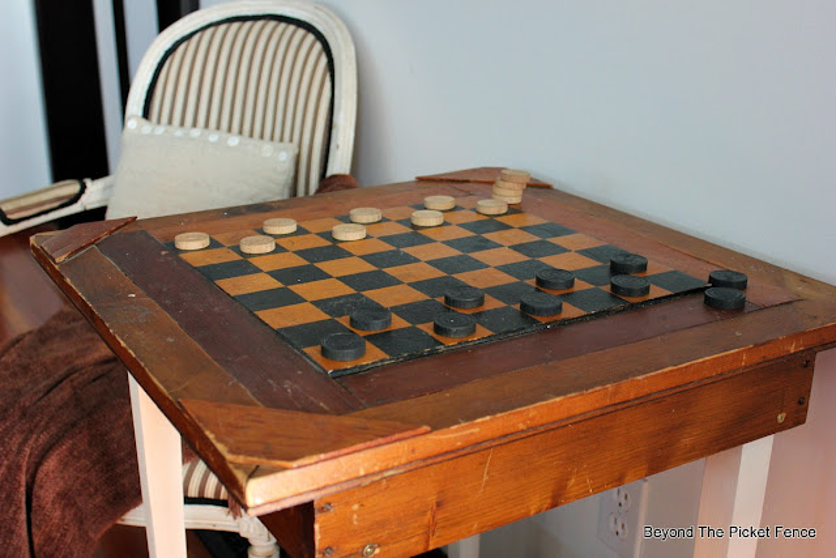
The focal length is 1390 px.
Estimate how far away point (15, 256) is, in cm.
430.4
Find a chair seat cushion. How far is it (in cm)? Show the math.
Position in the image: (196, 170)
Edge pixels: (115, 173), (294, 167)
Size in pixels = √((294 − 115)² + (173 − 167)²) = 179 px
True size ≈ 38.0 cm
Distance from the camera = focal length × true size / size in pixels = 1390 × 38.0 / 179 = 295.1 cm
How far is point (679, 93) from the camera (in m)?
2.183
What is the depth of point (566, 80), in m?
2.414
